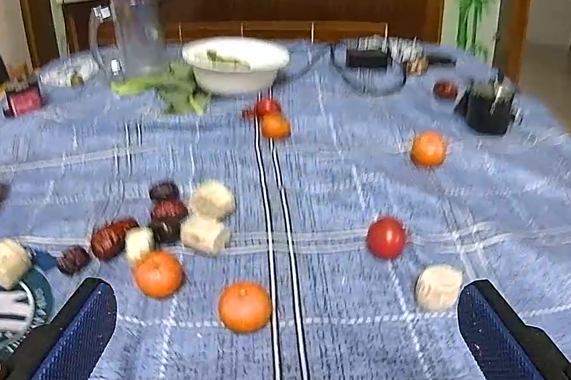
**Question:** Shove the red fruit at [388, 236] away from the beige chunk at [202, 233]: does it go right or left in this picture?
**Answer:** right

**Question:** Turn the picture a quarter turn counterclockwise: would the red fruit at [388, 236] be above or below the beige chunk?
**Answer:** above

